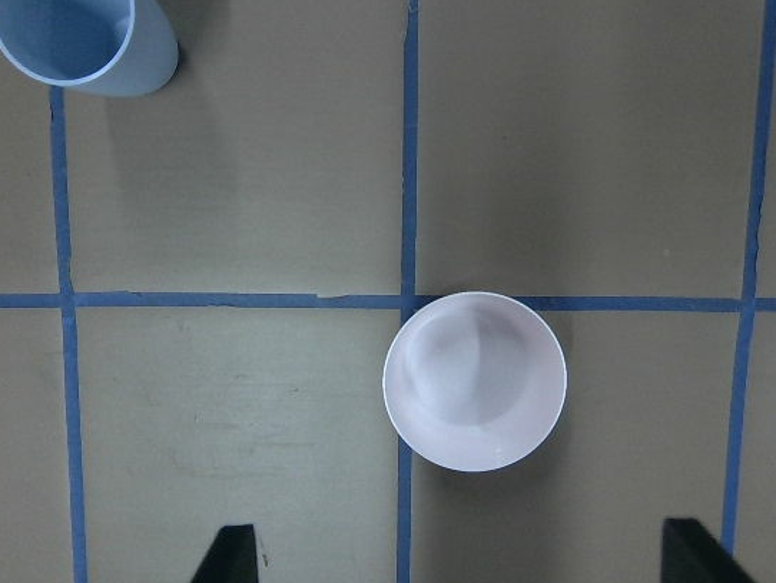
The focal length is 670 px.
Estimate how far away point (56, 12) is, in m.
0.403
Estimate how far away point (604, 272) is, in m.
0.467
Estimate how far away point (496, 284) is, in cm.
46.8
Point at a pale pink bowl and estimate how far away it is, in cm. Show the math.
Pixel: (474, 383)
Endpoints: (384, 369), (566, 395)
Apparent span = √((566 - 384)² + (395 - 369)²) = 184 px
Physical span ≈ 11.9 cm
Depth = focal length · physical span / apparent span = 670 · 11.9 / 184 = 43.3 cm
